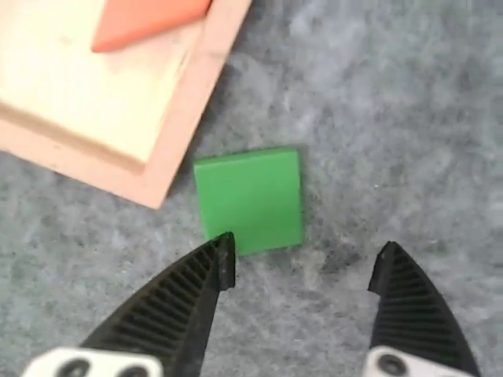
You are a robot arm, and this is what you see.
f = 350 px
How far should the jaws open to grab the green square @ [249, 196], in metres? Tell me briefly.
The span of the green square @ [249, 196] from edge to edge is 0.036 metres.
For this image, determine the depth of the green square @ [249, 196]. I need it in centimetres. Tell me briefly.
The z-distance from the camera to the green square @ [249, 196] is 12.1 centimetres.
